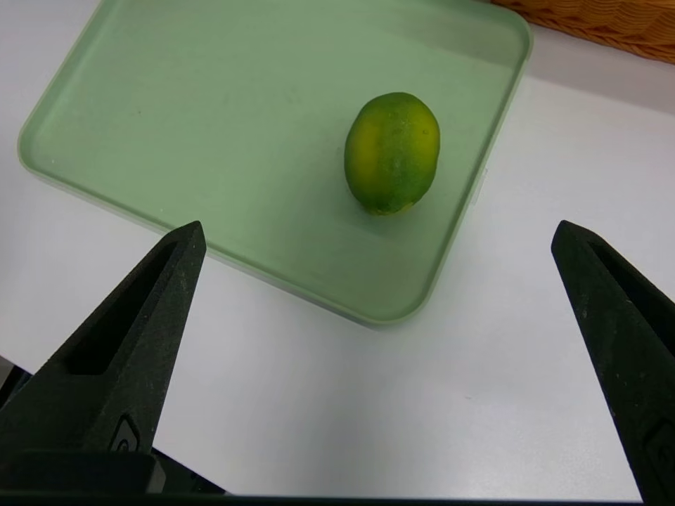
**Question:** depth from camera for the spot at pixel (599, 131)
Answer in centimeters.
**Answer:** about 33.4 centimeters

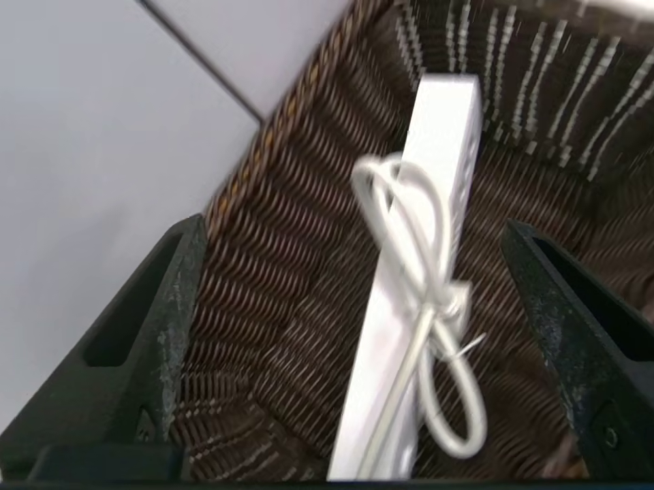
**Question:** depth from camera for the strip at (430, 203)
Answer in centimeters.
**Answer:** about 22.3 centimeters

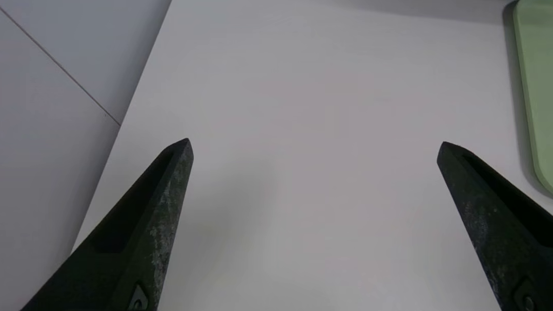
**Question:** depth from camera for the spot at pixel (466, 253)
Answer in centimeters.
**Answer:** about 28.7 centimeters

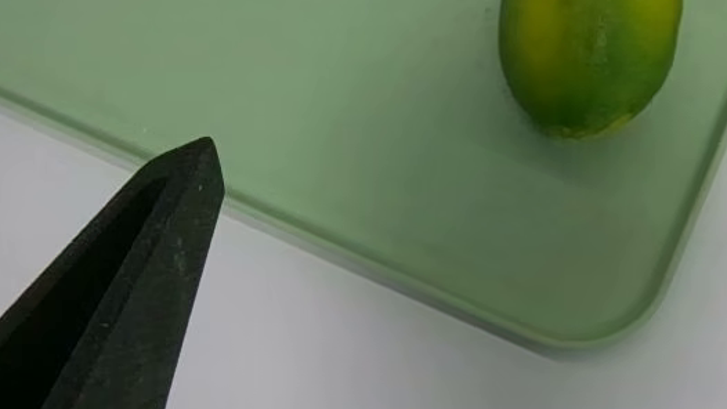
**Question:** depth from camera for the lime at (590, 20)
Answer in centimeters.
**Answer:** about 28.4 centimeters

